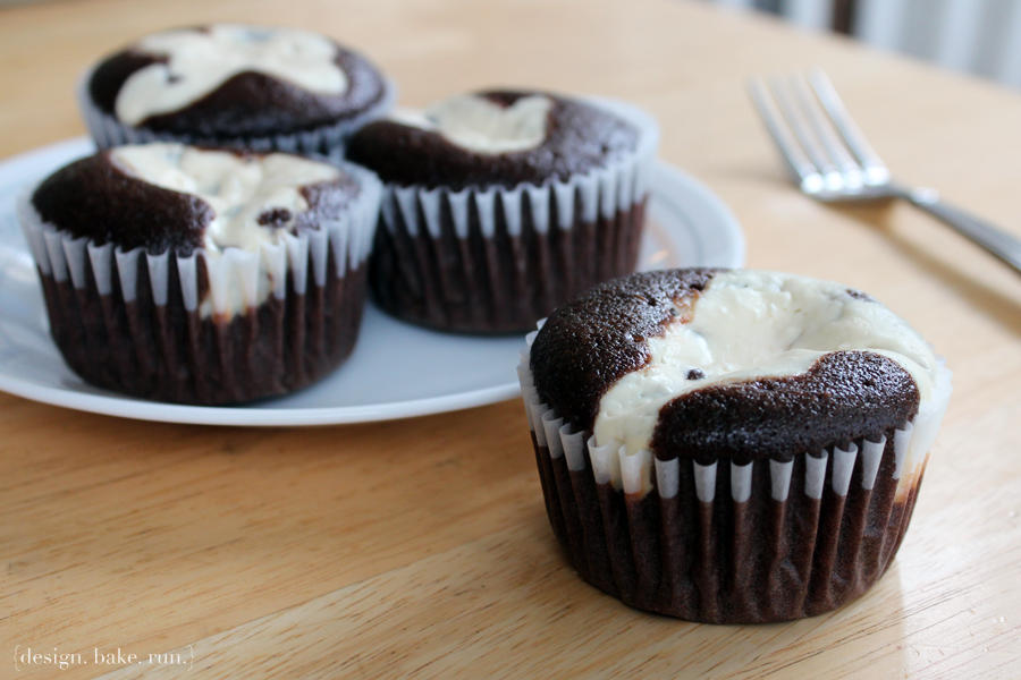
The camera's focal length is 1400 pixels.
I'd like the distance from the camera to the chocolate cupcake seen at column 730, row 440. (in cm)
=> 21.2
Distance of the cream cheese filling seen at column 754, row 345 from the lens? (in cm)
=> 24.0
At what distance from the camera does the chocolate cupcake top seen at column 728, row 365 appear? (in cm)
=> 23.3
